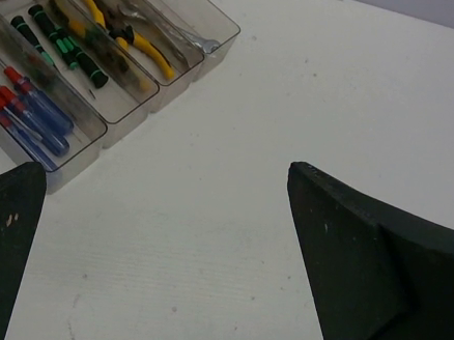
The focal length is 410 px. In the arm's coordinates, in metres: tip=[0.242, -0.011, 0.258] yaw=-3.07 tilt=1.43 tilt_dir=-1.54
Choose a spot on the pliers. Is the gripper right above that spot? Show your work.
Pliers: pixel (106, 17)
Going straight down, the gripper lands at: (93, 287)
Error right in the image ≈ -0.019 m, after correcting for the viewing angle (in raw pixels, the point is right of the landing spot)
Error up in the image ≈ 0.335 m
Image right, in the arm's axes = (cos(yaw), sin(yaw)) = (cos(-3.07), sin(-3.07)) = (-0.997, -0.072)
Image up, in the arm's axes = (-sin(yaw), cos(yaw)) = (0.072, -0.997)
Move = error right × image right + error up × image up = -0.019 × (-0.997, -0.072) + 0.335 × (0.072, -0.997) = (0.043, -0.333) m
Target = tip + move = (0.242, -0.011) + (0.043, -0.333) = (0.285, -0.344) m
Length of the move = √(0.043² + (-0.333)²) = 0.336 m
Lined up (within 0.02 m)? 0.336 ≥ 0.02, so no
